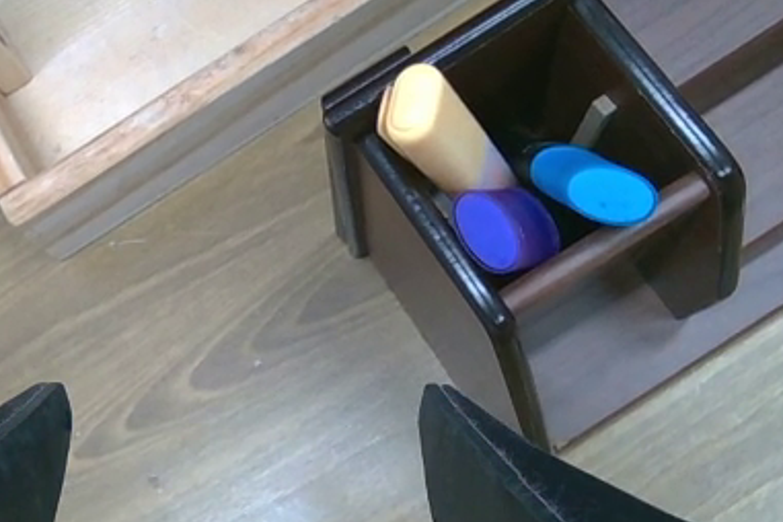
Forward gap along the tool axis between gripper tips and the wooden organizer @ (771, 105)?
A: 143 mm
B: 71 mm
C: 101 mm
D: 202 mm
A

Forward gap along the tool axis between gripper tips and the yellow marker @ (428, 126)?
A: 16 mm
B: 91 mm
C: 51 mm
D: 28 mm
B

Does the end effector have to travel left to line up with the wooden organizer @ (771, 105)?
A: No
B: Yes
A

How far laterally do the gripper fingers have to travel to be aligned with the yellow marker @ (428, 126)?
A: left 47 mm
B: right 47 mm
B

